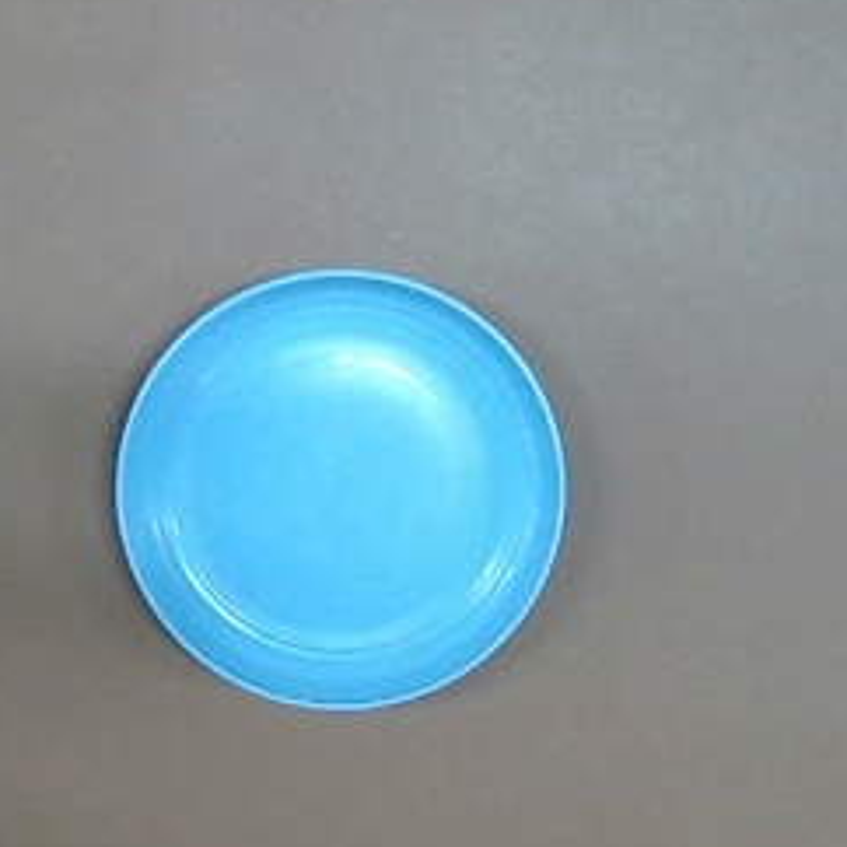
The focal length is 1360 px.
Input: For my lab report, what is the width of the blue plate, in metres? Tell me briefly.
Output: It measures about 0.198 m.
Input: Camera distance of the blue plate, in metres? Tell me briefly.
Output: Its depth is about 0.613 m.
